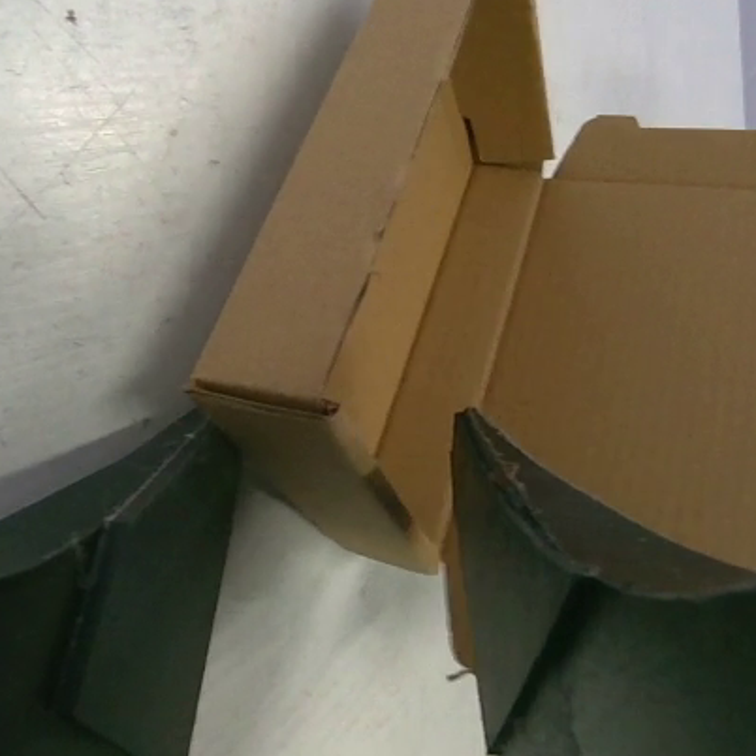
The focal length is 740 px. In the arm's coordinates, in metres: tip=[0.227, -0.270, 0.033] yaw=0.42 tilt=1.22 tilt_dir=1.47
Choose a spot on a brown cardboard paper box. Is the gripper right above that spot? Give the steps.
Brown cardboard paper box: pixel (719, 339)
Going straight down, the gripper lands at: (262, 414)
Error right in the picture ≈ 0.077 m
Error up in the picture ≈ 0.018 m
Picture right, in the arm's axes = (cos(yaw), sin(yaw)) = (cos(0.42), sin(0.42)) = (0.913, 0.408)
Picture up, in the arm's axes = (-sin(yaw), cos(yaw)) = (-0.408, 0.913)
Move = error right × picture right + error up × picture up = 0.077 × (0.913, 0.408) + 0.018 × (-0.408, 0.913) = (0.063, 0.048) m
New position = tip + move = (0.227, -0.270) + (0.063, 0.048) = (0.290, -0.222) m
Distance to move = √(0.063² + 0.048²) = 0.079 m
Lined up (within 0.02 m)? 0.079 ≥ 0.02, so no
